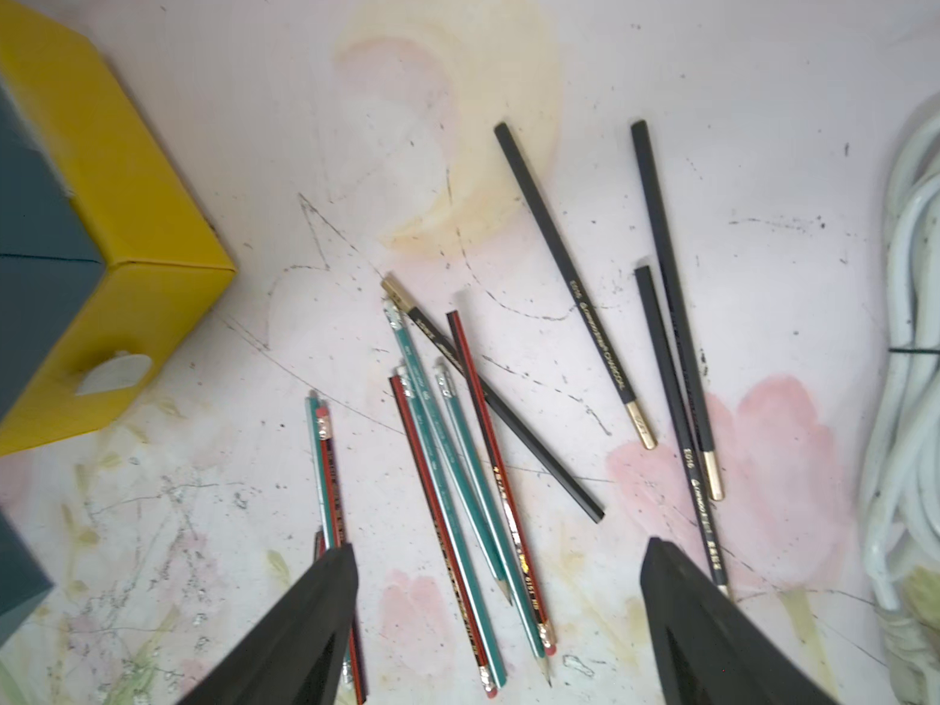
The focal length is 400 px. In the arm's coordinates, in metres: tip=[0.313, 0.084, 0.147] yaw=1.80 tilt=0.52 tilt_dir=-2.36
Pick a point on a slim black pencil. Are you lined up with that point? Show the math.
Slim black pencil: pixel (642, 273)
Going straight down, the gripper lands at: (567, 429)
Error right in the image ≈ 0.038 m
Error up in the image ≈ 0.077 m
Image right, in the arm's axes = (cos(yaw), sin(yaw)) = (cos(1.80), sin(1.80)) = (-0.227, 0.974)
Image up, in the arm's axes = (-sin(yaw), cos(yaw)) = (-0.974, -0.227)
Move = error right × image right + error up × image up = 0.038 × (-0.227, 0.974) + 0.077 × (-0.974, -0.227) = (-0.084, 0.020) m
New position = tip + move = (0.313, 0.084) + (-0.084, 0.020) = (0.229, 0.104) m
Distance to move = √((-0.084)² + 0.020²) = 0.086 m
Lined up (within 0.02 m)? 0.086 ≥ 0.02, so no
